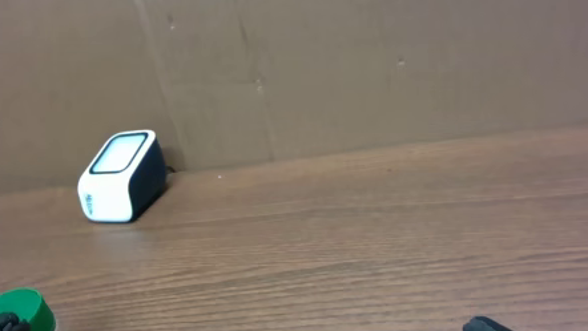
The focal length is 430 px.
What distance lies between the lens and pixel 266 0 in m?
0.562

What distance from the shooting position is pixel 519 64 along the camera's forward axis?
552 millimetres

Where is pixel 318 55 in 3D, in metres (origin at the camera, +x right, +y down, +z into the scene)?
(0.031, -0.146, 0.582)

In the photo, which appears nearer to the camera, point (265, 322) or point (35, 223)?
point (265, 322)

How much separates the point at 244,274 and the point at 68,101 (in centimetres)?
46.9

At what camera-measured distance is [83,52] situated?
63.7 cm

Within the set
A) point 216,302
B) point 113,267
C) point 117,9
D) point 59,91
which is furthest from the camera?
point 59,91

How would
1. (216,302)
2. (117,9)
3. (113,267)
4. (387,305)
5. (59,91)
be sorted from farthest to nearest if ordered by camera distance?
(59,91) → (117,9) → (113,267) → (216,302) → (387,305)

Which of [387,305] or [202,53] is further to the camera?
[202,53]

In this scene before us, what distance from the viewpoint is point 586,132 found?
21.60 inches

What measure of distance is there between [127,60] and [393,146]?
0.408 m

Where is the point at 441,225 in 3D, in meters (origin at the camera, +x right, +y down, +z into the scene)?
(0.141, 0.058, 0.431)

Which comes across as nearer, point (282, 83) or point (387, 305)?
point (387, 305)

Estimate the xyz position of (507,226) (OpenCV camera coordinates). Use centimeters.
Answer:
(19.4, 5.6, 41.1)

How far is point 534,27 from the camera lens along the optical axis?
53.1 centimetres

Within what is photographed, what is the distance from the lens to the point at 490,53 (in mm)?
552

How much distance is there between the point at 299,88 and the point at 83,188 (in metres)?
0.327

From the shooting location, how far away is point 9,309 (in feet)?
0.948

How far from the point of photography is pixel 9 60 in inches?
26.32

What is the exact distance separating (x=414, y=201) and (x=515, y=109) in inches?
8.26

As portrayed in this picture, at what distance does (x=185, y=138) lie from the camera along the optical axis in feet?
2.207

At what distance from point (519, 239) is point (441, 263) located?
74 mm

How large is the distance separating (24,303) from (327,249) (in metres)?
0.267
